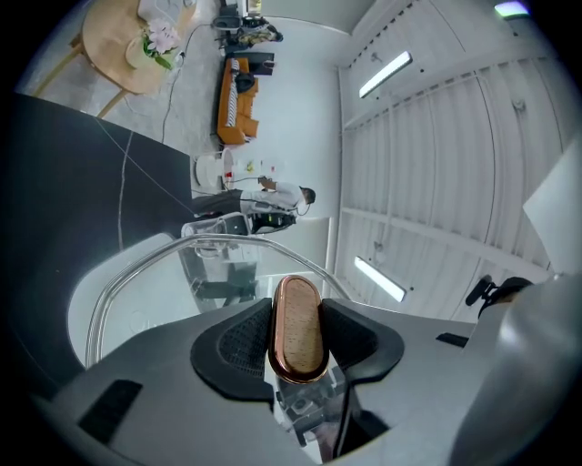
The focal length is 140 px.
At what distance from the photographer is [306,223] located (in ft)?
10.899

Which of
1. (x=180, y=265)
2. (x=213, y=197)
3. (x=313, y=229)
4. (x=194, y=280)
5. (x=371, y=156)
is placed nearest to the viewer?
(x=180, y=265)

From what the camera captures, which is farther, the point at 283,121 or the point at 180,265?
the point at 283,121

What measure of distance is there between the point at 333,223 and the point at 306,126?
2.371 meters

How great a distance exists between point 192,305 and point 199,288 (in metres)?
0.055

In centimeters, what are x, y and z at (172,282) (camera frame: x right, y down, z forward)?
(-28.7, 11.9, 24.9)

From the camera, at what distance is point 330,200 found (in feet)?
10.674

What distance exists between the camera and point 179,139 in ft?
3.519

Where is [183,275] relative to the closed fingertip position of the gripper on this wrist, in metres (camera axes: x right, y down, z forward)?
(-0.299, 0.061, 0.183)

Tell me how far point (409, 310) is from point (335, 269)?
2.163 m

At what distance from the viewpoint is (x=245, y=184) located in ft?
8.634

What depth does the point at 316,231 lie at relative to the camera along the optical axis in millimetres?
3451

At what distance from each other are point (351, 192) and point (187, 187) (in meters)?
3.238

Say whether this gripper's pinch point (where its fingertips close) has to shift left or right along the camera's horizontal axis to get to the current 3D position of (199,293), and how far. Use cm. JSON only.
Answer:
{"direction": "left", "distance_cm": 29.7}

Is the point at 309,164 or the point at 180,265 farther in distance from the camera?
the point at 309,164

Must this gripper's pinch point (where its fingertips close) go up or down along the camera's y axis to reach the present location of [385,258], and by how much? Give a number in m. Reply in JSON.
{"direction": "down", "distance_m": 0.366}

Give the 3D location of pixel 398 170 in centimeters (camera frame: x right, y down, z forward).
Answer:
(156.9, -92.6, 172.9)

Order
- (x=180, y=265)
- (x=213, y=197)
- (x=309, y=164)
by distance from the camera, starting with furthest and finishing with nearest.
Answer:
(x=309, y=164)
(x=213, y=197)
(x=180, y=265)

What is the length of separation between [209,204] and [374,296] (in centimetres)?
304.1

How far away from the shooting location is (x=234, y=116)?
6.067ft

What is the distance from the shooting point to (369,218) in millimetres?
2511

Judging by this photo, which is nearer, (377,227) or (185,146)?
(185,146)

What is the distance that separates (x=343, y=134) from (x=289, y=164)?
1.425 m

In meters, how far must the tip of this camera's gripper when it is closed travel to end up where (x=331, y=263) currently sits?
3.946

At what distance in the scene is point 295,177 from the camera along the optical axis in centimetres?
291.9

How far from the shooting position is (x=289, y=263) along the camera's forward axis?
3.615 m

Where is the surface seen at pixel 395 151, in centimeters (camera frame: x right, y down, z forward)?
(155.7, -125.2, 172.1)
